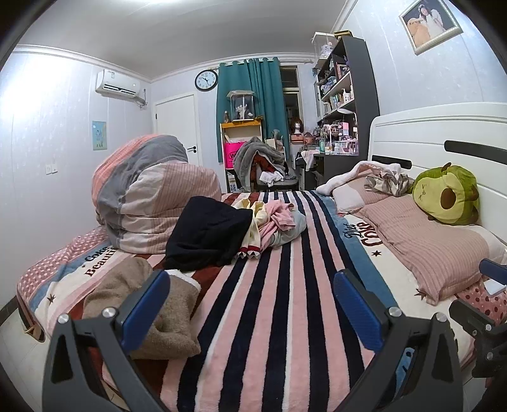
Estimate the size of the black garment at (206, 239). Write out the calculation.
Real span ≈ 23.4 cm
Edges: (198, 269), (218, 201)
Apparent span = sqrt((218 - 198)^2 + (269 - 201)^2) = 71 px
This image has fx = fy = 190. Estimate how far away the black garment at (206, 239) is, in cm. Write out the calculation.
Depth = focal length * real span / apparent span = 190 * 23.4 / 71 = 62.6 cm
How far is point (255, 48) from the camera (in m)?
2.282
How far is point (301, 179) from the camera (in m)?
2.903
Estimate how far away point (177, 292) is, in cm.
33.5
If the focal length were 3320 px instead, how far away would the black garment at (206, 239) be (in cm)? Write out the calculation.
Depth = focal length * real span / apparent span = 3320 * 23.4 / 71 = 1094.2 cm
